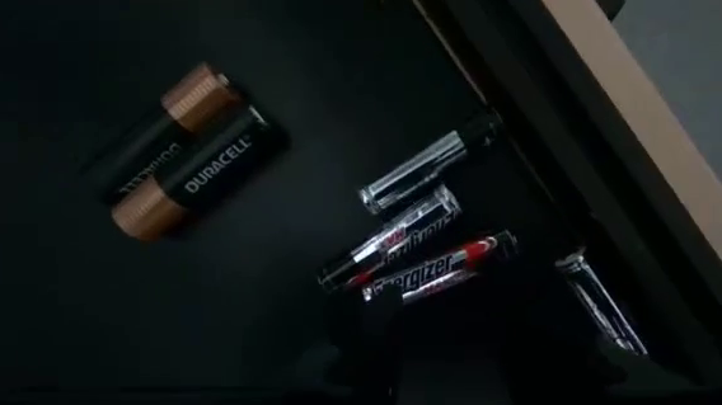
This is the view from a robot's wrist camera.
fingertip line-up move for the dark battery at pixel (x=427, y=216) - 0 cm to the left, 2 cm up
lens-to-dark battery at pixel (x=427, y=216) distance - 11 cm
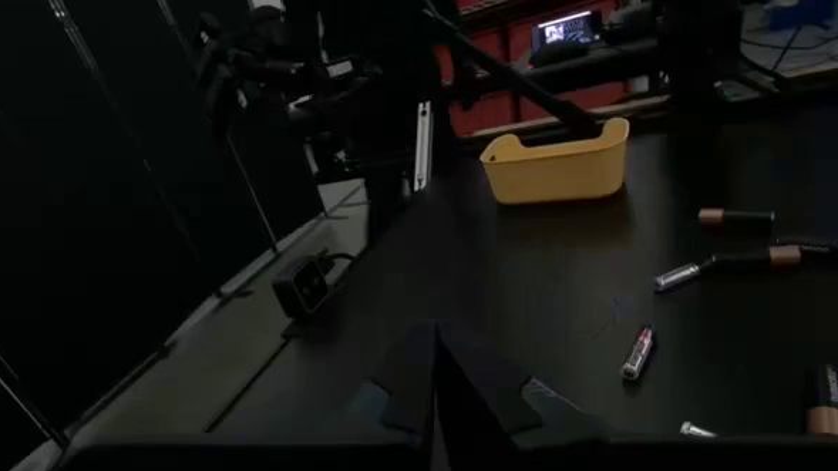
fingertip line-up move for the battery at pixel (x=646, y=339) - 15 cm to the right, 10 cm down
lens-to-battery at pixel (x=646, y=339) distance - 29 cm
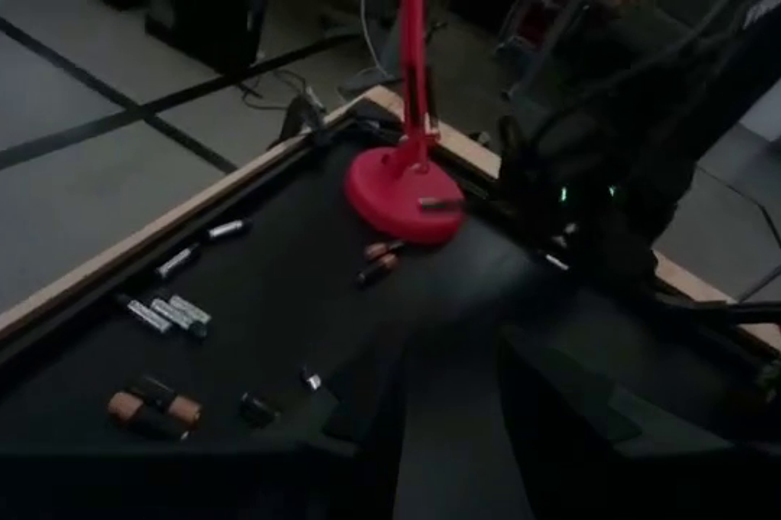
fingertip line-up move for the dark copper-ended battery at pixel (x=159, y=396) - 16 cm to the left, 12 cm down
lens-to-silver battery at pixel (x=175, y=301) distance - 34 cm
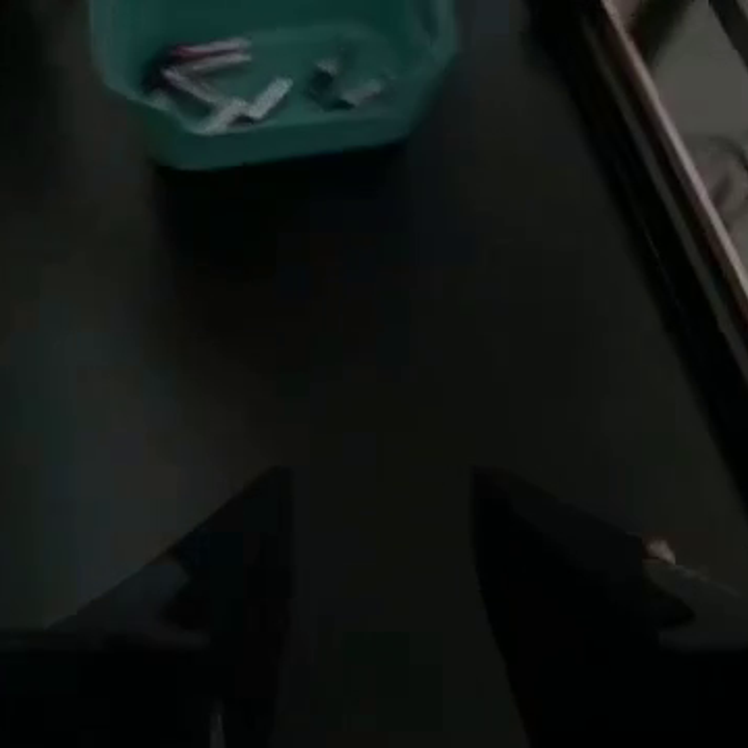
fingertip line-up move for the silver battery at pixel (x=271, y=96) - 3 cm to the left, 7 cm up
lens-to-teal tray at pixel (x=395, y=32) distance - 35 cm
